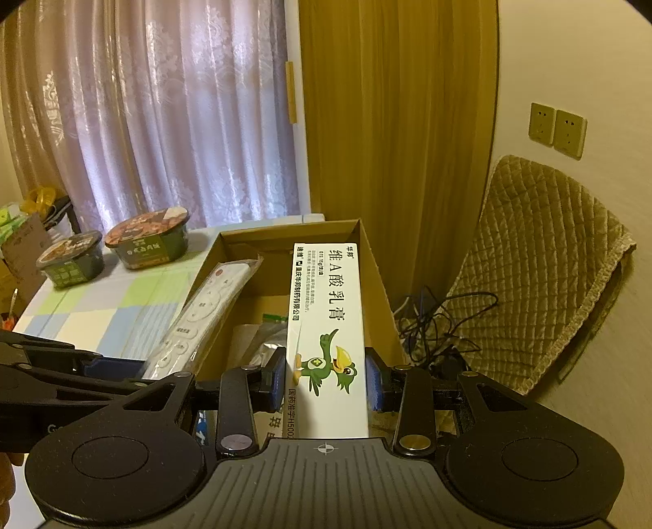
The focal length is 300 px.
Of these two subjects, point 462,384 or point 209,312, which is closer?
point 462,384

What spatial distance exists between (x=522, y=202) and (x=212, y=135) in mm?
1374

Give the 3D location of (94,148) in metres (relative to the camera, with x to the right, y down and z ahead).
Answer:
(-1.212, -0.702, 1.150)

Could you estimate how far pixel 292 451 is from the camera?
55mm

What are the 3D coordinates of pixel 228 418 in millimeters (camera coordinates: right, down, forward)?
(-24, 34, 67)

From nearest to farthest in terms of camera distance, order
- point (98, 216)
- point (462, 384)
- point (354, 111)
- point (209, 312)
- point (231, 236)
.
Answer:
point (462, 384), point (209, 312), point (231, 236), point (354, 111), point (98, 216)

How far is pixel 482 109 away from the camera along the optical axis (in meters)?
0.618

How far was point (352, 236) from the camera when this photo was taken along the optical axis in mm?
438

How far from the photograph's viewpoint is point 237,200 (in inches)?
60.82

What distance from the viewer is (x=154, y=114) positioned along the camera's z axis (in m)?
1.174

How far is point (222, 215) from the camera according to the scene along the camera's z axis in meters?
1.594

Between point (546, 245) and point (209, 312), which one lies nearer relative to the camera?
point (209, 312)

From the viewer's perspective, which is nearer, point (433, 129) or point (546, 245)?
point (546, 245)

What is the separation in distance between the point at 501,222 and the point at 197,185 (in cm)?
145.1

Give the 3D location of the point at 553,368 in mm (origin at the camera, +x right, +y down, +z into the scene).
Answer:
(521, 198, 531)

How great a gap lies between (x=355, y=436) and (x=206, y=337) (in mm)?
118

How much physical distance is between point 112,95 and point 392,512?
1.724 m

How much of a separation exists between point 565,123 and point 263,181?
137.5 cm

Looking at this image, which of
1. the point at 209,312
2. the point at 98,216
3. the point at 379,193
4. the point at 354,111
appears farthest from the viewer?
the point at 98,216

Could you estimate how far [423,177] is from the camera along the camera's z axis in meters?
0.725

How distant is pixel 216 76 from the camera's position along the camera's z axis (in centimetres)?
113.4

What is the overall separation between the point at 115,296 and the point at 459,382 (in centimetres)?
65.2

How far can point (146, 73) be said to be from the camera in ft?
3.385
